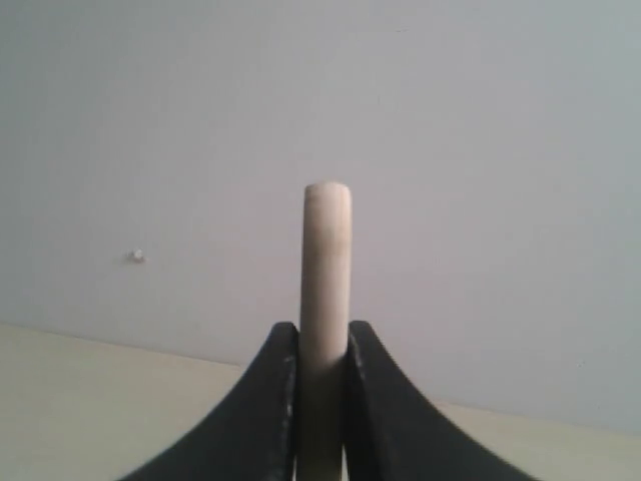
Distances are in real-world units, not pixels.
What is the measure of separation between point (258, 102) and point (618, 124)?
15.00 inches

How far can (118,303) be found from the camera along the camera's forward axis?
26.04 inches

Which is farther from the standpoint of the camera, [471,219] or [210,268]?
[210,268]

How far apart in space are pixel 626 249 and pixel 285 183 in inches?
14.83

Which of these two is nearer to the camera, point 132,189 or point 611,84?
point 611,84

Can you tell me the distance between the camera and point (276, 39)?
21.71 inches

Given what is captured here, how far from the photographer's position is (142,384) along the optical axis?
1.941 ft

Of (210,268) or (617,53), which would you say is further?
(210,268)

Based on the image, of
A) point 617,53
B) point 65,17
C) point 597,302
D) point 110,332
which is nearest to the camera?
point 617,53

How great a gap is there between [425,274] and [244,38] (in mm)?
338

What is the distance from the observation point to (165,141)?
0.607 metres

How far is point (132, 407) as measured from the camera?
547 mm

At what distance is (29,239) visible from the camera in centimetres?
67.1

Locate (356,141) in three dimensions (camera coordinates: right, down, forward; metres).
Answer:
(0.042, -0.090, 0.559)

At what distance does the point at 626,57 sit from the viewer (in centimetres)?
49.0

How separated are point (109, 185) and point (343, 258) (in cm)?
60.2

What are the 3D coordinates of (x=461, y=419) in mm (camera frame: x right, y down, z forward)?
(165, 229, 576)

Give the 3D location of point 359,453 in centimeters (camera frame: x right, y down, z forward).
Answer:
(0.7, 4.0, 8.6)

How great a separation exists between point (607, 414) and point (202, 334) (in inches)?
19.32

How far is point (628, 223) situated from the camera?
20.60 inches

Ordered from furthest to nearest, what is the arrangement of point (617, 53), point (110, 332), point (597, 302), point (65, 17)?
point (110, 332)
point (65, 17)
point (597, 302)
point (617, 53)

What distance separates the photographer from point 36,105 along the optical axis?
2.073 ft

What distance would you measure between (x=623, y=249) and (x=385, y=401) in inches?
21.46
